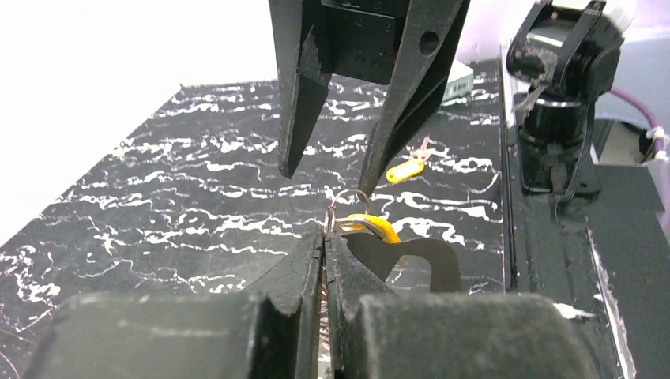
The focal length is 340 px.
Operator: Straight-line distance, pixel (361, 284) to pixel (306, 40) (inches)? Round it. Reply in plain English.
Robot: Looks like 5 in.
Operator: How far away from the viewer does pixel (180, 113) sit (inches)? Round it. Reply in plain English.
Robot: Pixel (180, 113) sits about 29 in away.
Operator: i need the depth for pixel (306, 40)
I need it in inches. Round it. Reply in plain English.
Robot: Roughly 6 in.
